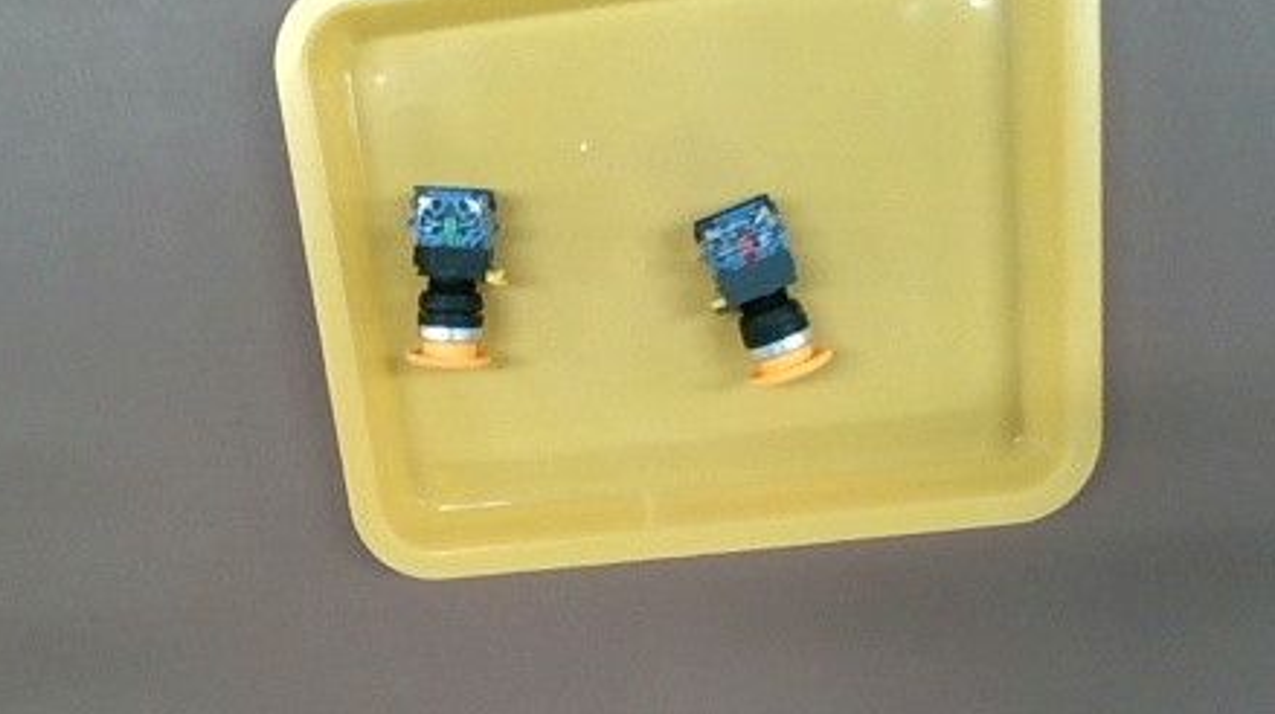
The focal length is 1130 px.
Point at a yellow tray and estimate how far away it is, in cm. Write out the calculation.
Pixel: (878, 62)
Endpoints: (316, 295), (1098, 188)
Span in the image = sqrt((1098 - 316)^2 + (295 - 188)^2) = 789 px
Actual span: about 33.5 cm
Distance from the camera = focal length * actual span / span in the image = 1130 * 33.5 / 789 = 48.0 cm
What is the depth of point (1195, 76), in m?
0.470
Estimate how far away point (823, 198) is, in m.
0.493
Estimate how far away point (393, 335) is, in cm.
51.7
